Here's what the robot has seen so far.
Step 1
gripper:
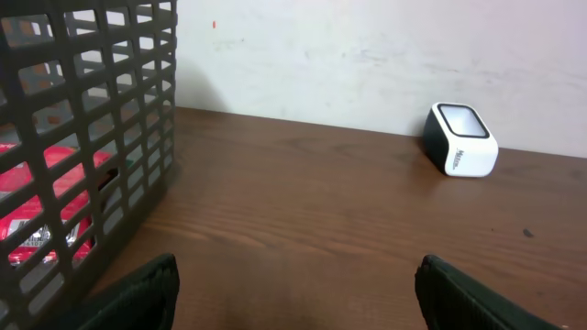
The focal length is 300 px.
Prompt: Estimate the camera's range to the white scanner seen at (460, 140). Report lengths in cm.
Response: 46.7

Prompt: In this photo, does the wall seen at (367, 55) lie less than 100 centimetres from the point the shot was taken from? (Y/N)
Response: Y.

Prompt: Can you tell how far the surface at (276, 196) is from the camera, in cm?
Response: 39.7

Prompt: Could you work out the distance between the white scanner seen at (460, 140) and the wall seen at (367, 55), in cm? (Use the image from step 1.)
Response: 22.3

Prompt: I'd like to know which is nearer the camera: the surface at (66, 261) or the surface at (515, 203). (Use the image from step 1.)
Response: surface at (66, 261)

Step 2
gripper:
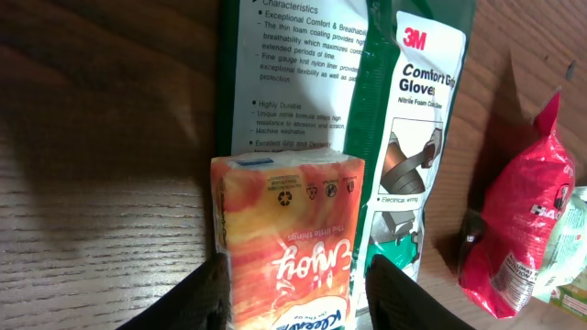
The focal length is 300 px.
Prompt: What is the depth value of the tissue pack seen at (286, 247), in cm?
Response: 9.2

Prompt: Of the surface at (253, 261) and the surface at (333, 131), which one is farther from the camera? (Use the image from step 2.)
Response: surface at (333, 131)

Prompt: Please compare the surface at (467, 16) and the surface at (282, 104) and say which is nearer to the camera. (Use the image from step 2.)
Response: surface at (282, 104)

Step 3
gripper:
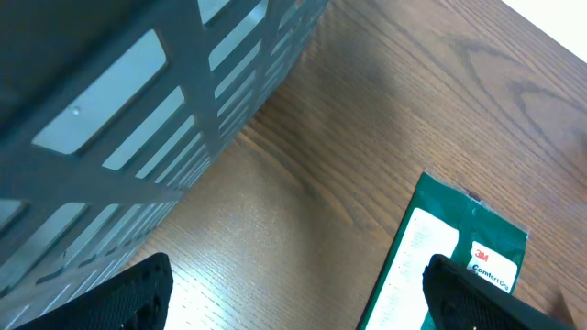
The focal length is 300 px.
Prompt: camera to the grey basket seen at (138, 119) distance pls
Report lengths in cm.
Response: 6.4

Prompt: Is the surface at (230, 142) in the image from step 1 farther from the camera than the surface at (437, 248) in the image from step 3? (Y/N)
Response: Y.

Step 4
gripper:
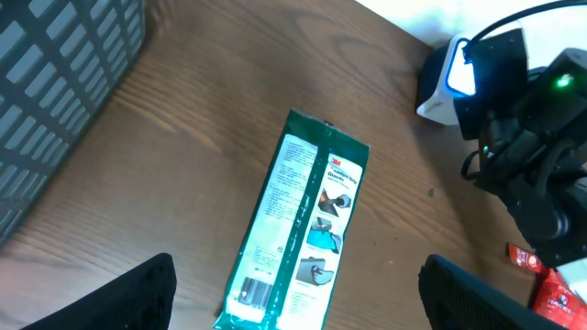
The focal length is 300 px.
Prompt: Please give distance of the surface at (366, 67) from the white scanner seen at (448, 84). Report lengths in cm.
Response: 13.3

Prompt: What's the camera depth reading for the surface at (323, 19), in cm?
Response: 49.5

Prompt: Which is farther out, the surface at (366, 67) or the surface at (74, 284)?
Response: surface at (366, 67)

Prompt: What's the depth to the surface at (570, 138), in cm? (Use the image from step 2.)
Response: 28.4

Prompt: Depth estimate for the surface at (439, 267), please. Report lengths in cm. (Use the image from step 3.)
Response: 8.7

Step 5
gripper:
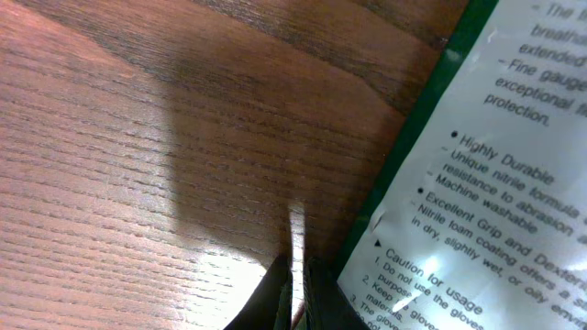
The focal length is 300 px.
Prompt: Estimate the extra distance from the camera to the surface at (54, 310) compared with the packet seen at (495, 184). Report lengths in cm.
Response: 3.1

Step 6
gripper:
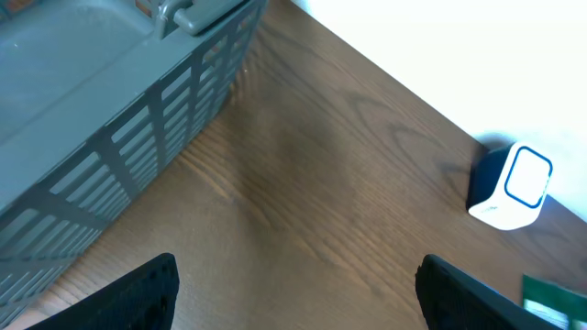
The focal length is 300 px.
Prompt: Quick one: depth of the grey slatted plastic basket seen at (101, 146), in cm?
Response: 14.5

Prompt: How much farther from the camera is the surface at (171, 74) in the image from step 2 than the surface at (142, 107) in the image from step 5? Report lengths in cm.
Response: 2.7

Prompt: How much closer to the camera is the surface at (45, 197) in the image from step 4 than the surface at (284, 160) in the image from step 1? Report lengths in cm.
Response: 15.6

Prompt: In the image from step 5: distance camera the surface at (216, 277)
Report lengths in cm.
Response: 9.3

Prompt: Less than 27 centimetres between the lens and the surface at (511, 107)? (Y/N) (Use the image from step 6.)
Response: N.

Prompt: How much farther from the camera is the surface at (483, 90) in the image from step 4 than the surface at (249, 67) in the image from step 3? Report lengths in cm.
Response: 22.9

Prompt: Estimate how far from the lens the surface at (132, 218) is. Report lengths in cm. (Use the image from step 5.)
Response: 8.4

